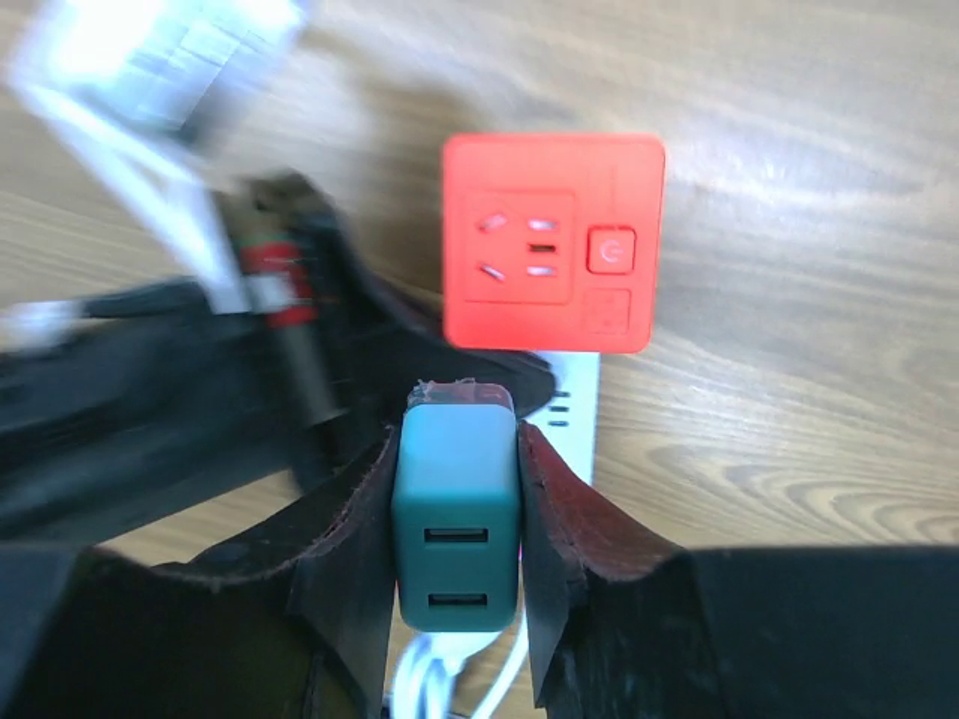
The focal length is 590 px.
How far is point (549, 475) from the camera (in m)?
0.106
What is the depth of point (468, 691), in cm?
32.3
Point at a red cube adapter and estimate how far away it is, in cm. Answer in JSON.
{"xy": [550, 216], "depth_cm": 16.2}
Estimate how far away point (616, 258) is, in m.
0.164
